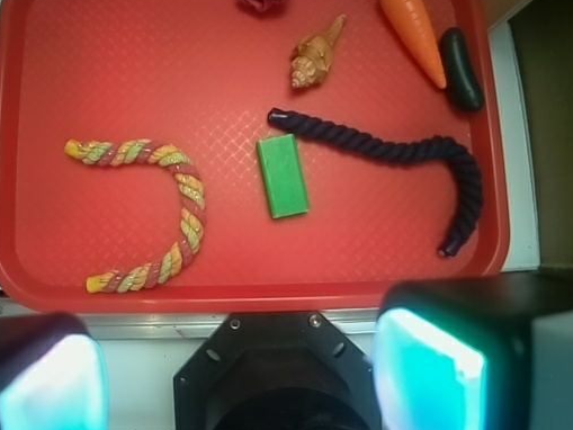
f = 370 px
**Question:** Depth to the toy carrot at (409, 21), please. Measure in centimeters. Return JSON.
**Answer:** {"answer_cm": 29.6}

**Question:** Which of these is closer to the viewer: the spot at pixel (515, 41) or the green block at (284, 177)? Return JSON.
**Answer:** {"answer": "green block at (284, 177)"}

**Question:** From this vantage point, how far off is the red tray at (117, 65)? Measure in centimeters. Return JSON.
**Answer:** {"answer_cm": 28.6}

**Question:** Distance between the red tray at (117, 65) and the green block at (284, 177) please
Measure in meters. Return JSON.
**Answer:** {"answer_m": 0.165}

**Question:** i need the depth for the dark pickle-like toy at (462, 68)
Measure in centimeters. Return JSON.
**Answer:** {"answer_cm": 29.7}

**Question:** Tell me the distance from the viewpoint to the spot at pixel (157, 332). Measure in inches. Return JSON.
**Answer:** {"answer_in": 11.2}

